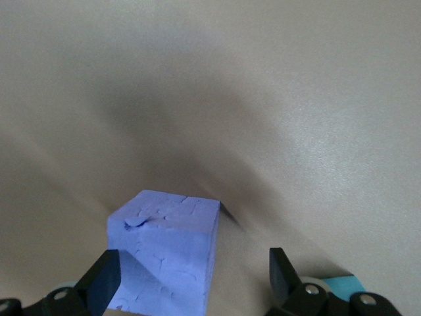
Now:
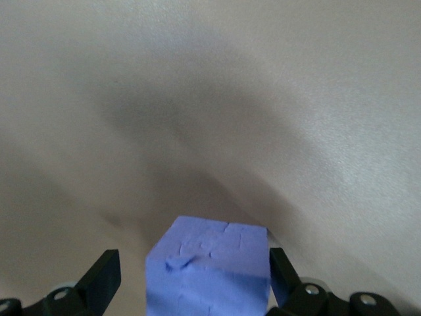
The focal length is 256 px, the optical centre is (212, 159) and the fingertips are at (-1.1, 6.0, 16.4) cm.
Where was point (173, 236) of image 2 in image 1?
[135, 203]
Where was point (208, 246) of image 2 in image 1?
[164, 212]
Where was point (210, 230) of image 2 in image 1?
[169, 200]
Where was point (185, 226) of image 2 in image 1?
[148, 197]
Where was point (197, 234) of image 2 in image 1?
[157, 203]
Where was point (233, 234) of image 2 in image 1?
[189, 204]
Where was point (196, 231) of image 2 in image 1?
[156, 201]
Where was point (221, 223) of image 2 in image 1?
[180, 196]
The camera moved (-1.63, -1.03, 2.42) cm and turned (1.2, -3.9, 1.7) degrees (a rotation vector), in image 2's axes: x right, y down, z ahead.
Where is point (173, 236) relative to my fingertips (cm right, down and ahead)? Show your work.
Same point in image 1: (135, 203)
Lens distortion: small
With the camera's turn undone = (135, 203) rotated by (-1.2, 3.9, -1.7) degrees = (155, 210)
Parallax in y = 210 - 236 = -26 px
Pixels from centre = 210 - 159 = 51 px
Depth = (focal length * move down - pixels from centre * move ahead) / parallax = (256 * (-1.03) - 51 * 2.42) / (-26) = (-263.68 - 123.42) / (-26) = -387.1 / (-26) = 14.9 cm
Right of the camera = (x - centre x) * depth / focal length = (173 - 212) * 14.9 / 256 = -2.3 cm
Down from the camera = (y - centre y) * depth / focal length = (236 - 159) * 14.9 / 256 = 4.5 cm
From the fingertips = (right, down, depth) - fingertips = (-2.3, 4.5, 14.9) - (-1.1, 6.0, 16.4) = (-1.2, -1.5, -1.5) cm
Is that point where the fingertips would close? maybe
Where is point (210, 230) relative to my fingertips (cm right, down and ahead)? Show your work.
Same point in image 1: (169, 200)
Lens distortion: small
With the camera's turn undone = (169, 200) rotated by (-1.2, 3.9, -1.7) degrees = (188, 206)
Parallax in y = 206 - 230 = -24 px
Pixels from centre = 206 - 159 = 47 px
Depth = (focal length * move down - pixels from centre * move ahead) / parallax = (256 * (-1.03) - 47 * 2.42) / (-24) = (-263.68 - 113.74) / (-24) = -377.42 / (-24) = 15.7 cm
Right of the camera = (x - centre x) * depth / focal length = (210 - 212) * 15.7 / 256 = -0.1 cm
Down from the camera = (y - centre y) * depth / focal length = (230 - 159) * 15.7 / 256 = 4.4 cm
From the fingertips = (right, down, depth) - fingertips = (-0.1, 4.4, 15.7) - (-1.1, 6.0, 16.4) = (1.0, -1.6, -0.7) cm
Is that point where the fingertips would close? maybe
